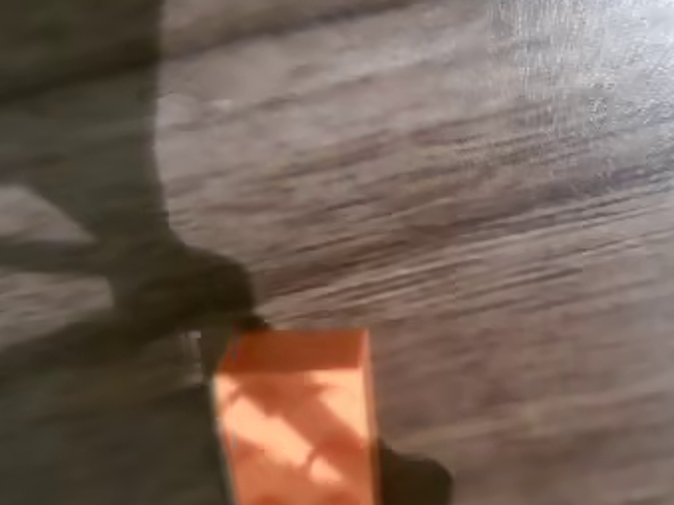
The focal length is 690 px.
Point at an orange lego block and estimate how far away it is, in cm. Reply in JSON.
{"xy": [293, 400], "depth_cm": 7.4}
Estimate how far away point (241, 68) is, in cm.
7.0
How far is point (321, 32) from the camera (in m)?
0.069
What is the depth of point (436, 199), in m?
0.076
